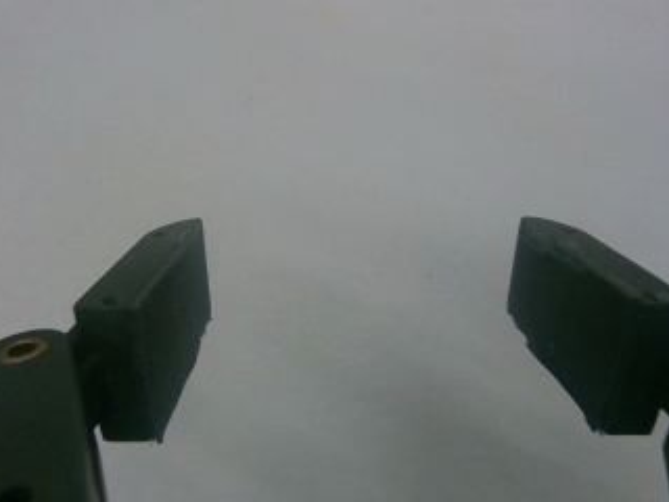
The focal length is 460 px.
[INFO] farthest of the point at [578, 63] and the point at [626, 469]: The point at [578, 63].
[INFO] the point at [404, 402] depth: 12.8 cm.
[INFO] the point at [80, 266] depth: 15.9 cm.
